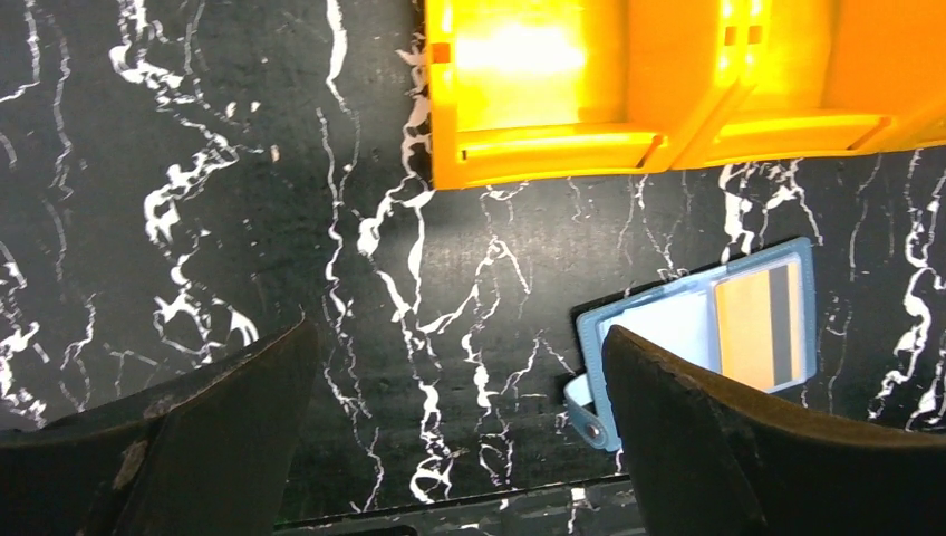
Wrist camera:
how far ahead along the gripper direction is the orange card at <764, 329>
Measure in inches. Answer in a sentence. For the fingertips to be even with the orange card at <764, 329>, the arm must advance 3.4 inches.
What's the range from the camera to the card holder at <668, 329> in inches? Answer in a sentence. The camera sees the card holder at <668, 329> at a depth of 11.6 inches.
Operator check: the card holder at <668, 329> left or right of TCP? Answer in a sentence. To center on the card holder at <668, 329>, the arm must translate right.
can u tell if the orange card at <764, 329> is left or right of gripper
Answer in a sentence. The orange card at <764, 329> is positioned to the gripper's right.
